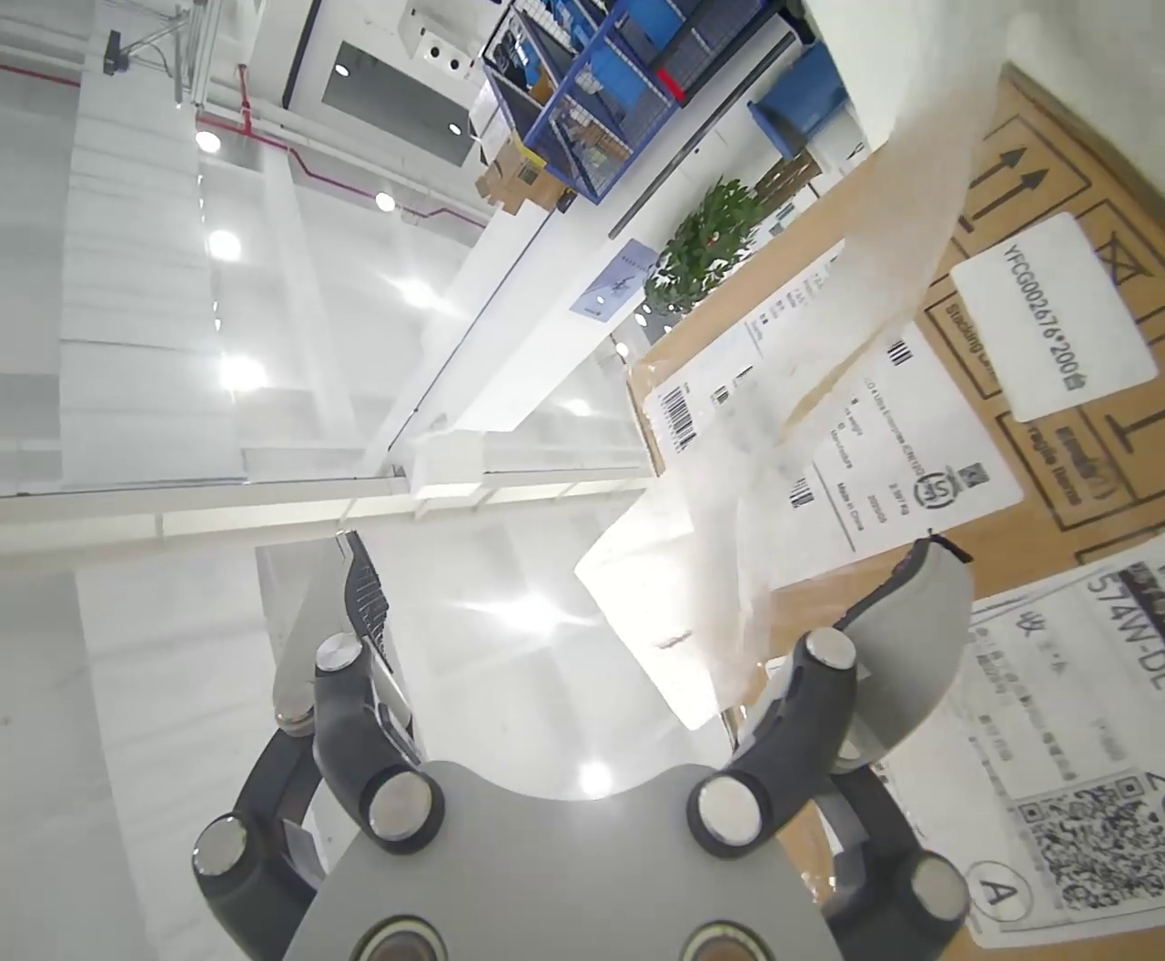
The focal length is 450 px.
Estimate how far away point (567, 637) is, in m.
4.32
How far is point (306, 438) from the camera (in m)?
3.57
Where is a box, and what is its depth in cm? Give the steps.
Location: (515, 178)
Edges: (492, 162), (540, 207)
Size in the image = sqrt((540 - 492)^2 + (207 - 162)^2) = 66 px
Physical size ≈ 41.4 cm
Distance from the camera = focal length * physical size / size in the image = 450 * 41.4 / 66 = 282.3 cm
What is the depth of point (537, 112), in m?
2.77
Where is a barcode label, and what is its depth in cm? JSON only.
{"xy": [677, 411], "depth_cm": 19.1}
